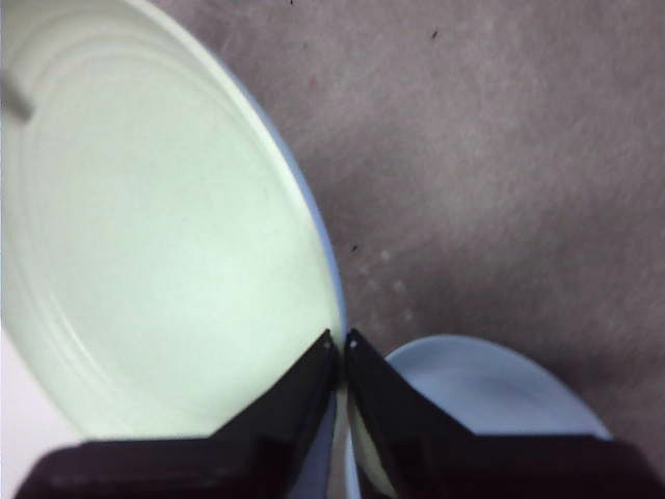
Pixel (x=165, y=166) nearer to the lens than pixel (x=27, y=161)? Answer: yes
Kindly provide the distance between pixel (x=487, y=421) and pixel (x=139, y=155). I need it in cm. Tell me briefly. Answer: It's about 24.8 cm.
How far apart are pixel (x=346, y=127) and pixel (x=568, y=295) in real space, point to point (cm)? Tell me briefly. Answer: ~21.8 cm
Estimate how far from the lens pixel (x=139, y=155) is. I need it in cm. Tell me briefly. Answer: About 15.9 cm.
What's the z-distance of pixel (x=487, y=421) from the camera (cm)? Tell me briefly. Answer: Around 29.2 cm.
